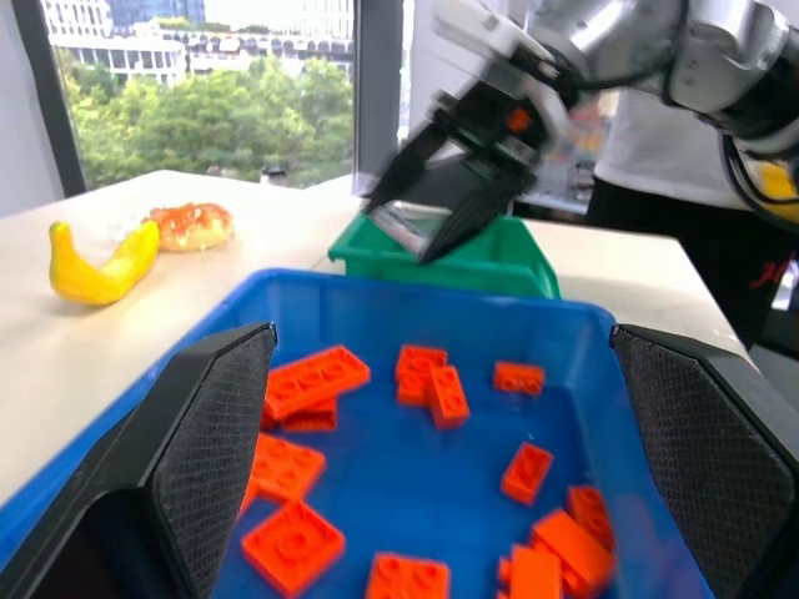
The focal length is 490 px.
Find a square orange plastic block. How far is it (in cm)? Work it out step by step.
Location: (292, 548)
Edge pixels: (268, 520), (321, 574)
Size in pixels = √((321 − 268)² + (574 − 520)²) = 76 px
True size ≈ 3.2 cm
Depth = focal length × true size ÷ size in pixels = 490 × 3.2 ÷ 76 = 20.6 cm
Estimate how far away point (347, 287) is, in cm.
31.9
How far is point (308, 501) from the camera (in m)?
0.23
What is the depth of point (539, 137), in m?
0.25
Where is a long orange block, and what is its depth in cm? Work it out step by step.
Location: (531, 573)
Edge pixels: (498, 571), (559, 571)
Size in pixels = 559 − 498 = 61 px
True size ≈ 2.4 cm
Depth = focal length × true size ÷ size in pixels = 490 × 2.4 ÷ 61 = 19.3 cm
